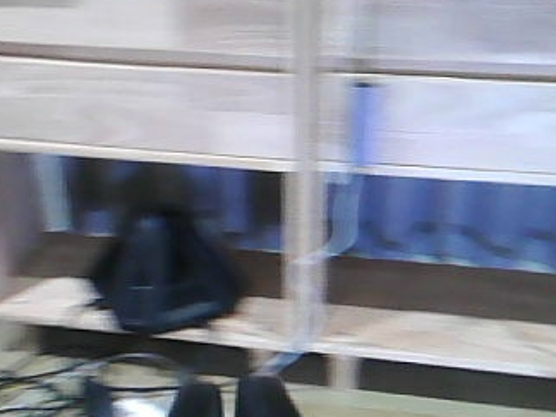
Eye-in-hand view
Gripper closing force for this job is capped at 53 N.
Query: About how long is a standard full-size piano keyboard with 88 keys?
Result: A full 88-key piano keyboard is about 1.2 metres long.
Query: From the camera, how far is the spot at pixel [383, 308] in feet? Leave out the unit.
Result: 5.1
Query: Depth of the spot at pixel [462, 223] from the viewer in feet? Leave out the unit.
Result: 5.5
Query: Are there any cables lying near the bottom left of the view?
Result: Yes, some dark cables are lying at the bottom left.
Query: From this vantage point, how far off is the black bag at [160, 282] in feet? Leave out the unit.
Result: 4.7
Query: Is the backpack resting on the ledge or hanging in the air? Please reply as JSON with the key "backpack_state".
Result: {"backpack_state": "resting"}
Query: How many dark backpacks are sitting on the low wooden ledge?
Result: Just one
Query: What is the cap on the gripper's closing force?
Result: The gripper's closing force is capped at 53 N.
Query: Tell me the distance from the viewpoint to the spot at pixel [282, 364]. I need it in feet. Leave out the unit.
Result: 5.0
